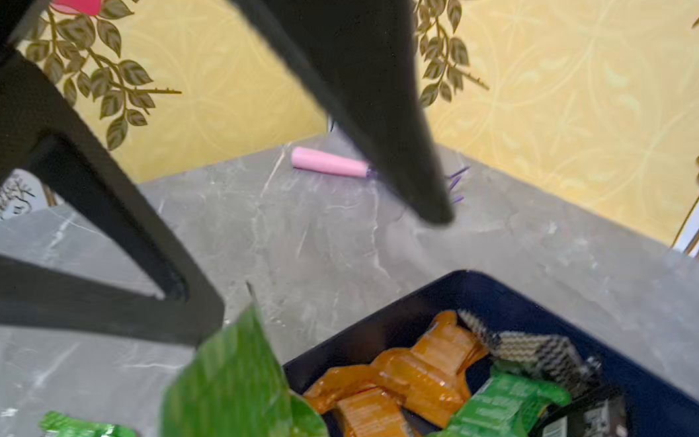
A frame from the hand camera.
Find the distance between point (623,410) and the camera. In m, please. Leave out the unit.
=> 0.254
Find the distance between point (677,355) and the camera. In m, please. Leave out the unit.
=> 0.389
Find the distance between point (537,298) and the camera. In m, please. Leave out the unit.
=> 0.429
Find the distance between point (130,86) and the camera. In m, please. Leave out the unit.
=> 0.550
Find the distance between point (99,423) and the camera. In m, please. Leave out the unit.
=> 0.255
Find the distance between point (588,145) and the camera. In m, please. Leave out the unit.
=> 0.562
